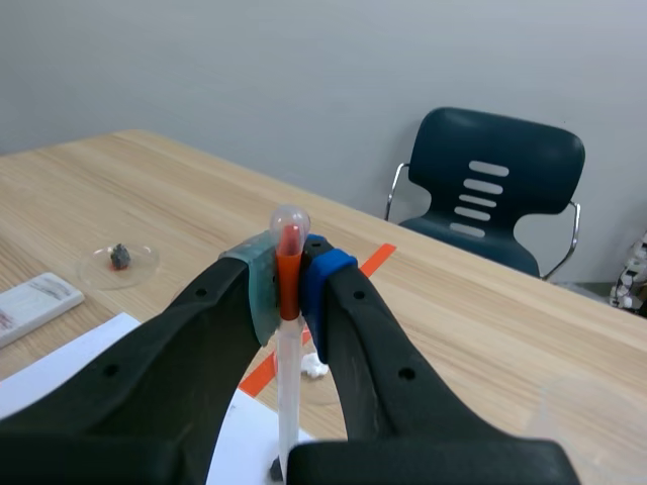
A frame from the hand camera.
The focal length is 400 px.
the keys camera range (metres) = No keys in view.
